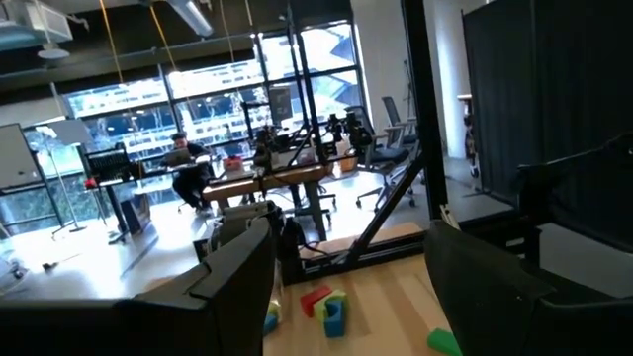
[request] What distance is the seated person at (189, 173) from the camera at in cm?
[reply] roughly 389cm
[request] Which one is more in the foreground, point (203, 21) or point (542, 19)?
[reply] point (542, 19)
[request] Looking at this photo, what's the depth of point (609, 174) in cm?
[reply] roughly 195cm
[request] How much is the distance from the seated person at (189, 173) to point (609, 174) in cm?
[reply] roughly 389cm
[request] Now determine: point (492, 36) or point (259, 57), which is farther from the camera?
[reply] point (259, 57)
[request] Distance of point (46, 143) from the lens in cm?
[reply] roughly 377cm
